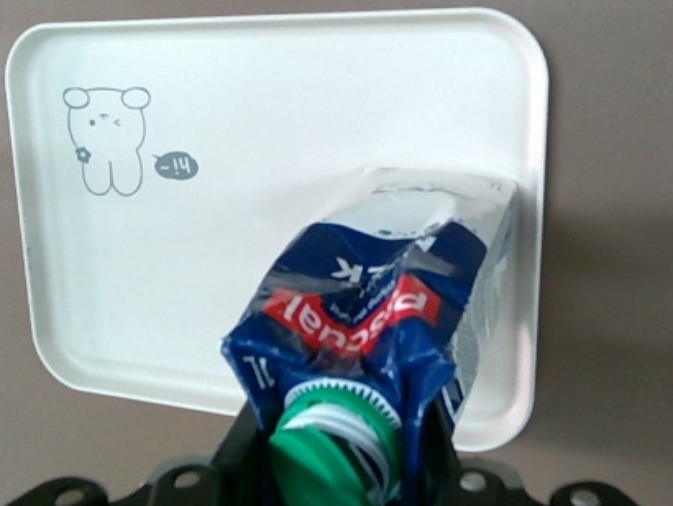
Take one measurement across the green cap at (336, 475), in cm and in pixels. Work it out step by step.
Physical size ≈ 2.6 cm
Edge pixels: (272, 465), (396, 486)
Size in the image = √((396 − 272)² + (486 − 465)²) = 126 px
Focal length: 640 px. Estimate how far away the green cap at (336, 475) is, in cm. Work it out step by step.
Distance = focal length × physical size ÷ size in the image = 640 × 2.6 ÷ 126 = 13.2 cm
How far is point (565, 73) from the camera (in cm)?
29.0
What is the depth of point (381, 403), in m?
0.130
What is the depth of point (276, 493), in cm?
13.3
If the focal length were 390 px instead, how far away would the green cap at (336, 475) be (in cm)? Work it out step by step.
Distance = focal length × physical size ÷ size in the image = 390 × 2.6 ÷ 126 = 8.0 cm
